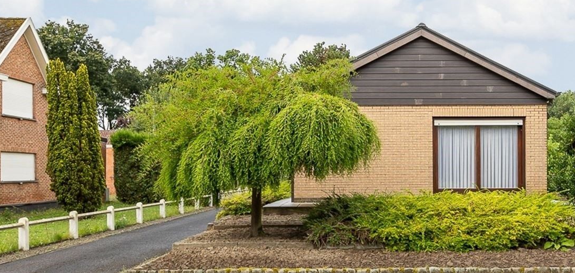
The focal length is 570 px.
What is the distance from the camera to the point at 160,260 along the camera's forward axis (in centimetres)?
962

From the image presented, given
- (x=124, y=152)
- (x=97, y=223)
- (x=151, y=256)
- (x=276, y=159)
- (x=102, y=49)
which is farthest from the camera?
(x=102, y=49)

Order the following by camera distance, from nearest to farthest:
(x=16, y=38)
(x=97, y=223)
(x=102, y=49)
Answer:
(x=97, y=223)
(x=16, y=38)
(x=102, y=49)

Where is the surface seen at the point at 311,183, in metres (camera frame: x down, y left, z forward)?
(1.13, -0.59, 13.78)

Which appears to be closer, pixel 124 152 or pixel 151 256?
pixel 151 256

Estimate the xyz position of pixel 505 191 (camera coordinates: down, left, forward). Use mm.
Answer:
(1280, -5119, 12891)

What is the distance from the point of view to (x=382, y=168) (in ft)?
44.2

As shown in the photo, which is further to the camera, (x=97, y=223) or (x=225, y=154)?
(x=97, y=223)

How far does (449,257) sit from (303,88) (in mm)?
3913

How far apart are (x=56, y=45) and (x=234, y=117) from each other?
38361 millimetres

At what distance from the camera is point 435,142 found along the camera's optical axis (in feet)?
43.7

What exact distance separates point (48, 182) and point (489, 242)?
67.0 feet

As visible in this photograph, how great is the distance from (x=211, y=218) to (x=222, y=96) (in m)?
12.5

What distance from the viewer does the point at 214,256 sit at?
9354 millimetres

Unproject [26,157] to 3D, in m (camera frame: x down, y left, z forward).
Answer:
(0.84, 10.08, 23.39)

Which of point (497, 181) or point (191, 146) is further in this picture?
point (497, 181)

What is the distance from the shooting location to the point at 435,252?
9.09m

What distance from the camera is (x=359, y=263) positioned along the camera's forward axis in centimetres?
879

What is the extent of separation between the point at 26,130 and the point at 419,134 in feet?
54.6

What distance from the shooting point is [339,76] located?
417 inches

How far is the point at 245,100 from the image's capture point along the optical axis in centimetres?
999

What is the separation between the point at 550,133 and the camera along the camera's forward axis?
2717cm

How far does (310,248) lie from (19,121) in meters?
17.0
